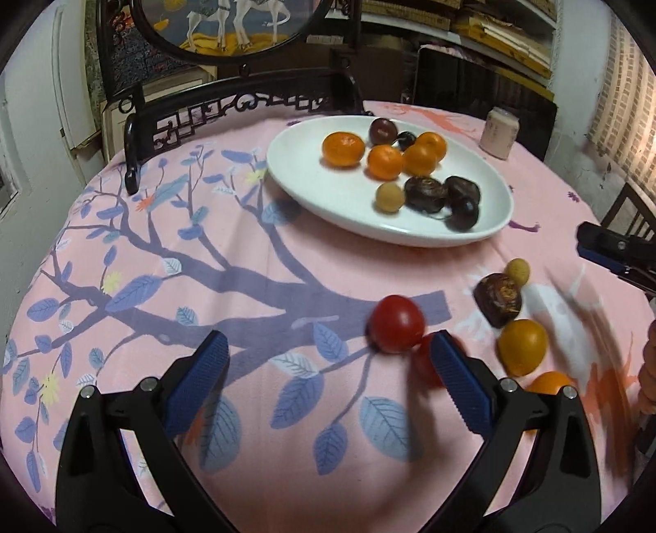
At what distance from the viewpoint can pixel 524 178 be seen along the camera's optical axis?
0.321 metres

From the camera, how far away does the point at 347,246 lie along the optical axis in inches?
7.37

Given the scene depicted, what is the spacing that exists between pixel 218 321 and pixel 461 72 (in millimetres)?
2624

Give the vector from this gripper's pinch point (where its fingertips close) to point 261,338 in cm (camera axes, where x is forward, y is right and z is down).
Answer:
(0.2, -3.7, 0.9)

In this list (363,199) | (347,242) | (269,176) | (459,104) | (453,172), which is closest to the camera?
(347,242)

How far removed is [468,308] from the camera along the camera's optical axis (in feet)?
0.513

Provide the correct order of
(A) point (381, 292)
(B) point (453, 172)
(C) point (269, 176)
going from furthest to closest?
(B) point (453, 172)
(C) point (269, 176)
(A) point (381, 292)

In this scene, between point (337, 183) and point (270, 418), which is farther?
point (337, 183)

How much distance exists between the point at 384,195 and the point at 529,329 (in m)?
0.147

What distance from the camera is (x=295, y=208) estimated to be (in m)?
0.211

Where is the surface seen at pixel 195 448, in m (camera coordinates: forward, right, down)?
(0.090, -0.069, 0.098)

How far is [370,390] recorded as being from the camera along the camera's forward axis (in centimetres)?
12.0

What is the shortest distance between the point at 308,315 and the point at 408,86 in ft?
3.874

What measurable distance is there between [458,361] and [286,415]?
0.280ft

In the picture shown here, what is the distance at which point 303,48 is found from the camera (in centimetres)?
77.2

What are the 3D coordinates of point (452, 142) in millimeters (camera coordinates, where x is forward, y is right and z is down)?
(285, 169, -159)

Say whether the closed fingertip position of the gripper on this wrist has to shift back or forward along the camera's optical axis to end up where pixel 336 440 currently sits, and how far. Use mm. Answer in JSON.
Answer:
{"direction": "back", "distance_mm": 29}

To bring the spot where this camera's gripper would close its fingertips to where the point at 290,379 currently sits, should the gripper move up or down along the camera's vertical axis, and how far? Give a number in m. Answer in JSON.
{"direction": "down", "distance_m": 0.027}

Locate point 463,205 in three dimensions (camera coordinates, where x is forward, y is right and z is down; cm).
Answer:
(18.3, 11.2, -4.5)

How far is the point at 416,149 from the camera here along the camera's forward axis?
0.786ft

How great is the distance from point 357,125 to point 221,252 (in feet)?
0.833

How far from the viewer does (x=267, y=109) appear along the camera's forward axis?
35.1 cm

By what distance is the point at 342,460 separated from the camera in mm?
95

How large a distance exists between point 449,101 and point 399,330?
2.550 m

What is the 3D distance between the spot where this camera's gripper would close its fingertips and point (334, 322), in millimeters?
16

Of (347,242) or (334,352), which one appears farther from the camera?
(347,242)
